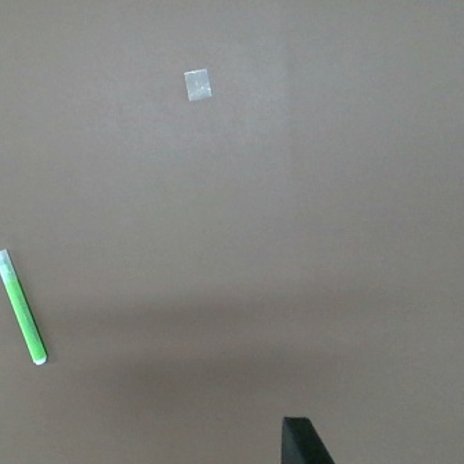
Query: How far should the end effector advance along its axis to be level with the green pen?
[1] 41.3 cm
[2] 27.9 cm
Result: 1
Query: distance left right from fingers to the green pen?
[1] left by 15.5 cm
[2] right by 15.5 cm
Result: 1
